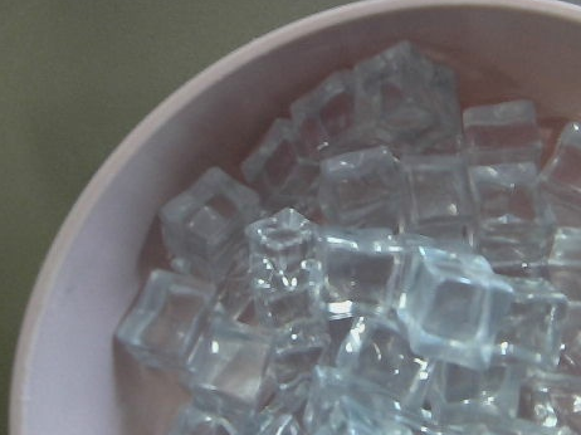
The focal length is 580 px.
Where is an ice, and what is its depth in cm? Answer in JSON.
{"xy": [159, 330], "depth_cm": 17.5}
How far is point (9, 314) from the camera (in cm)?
22.3
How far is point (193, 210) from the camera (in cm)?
17.7
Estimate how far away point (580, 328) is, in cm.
17.5
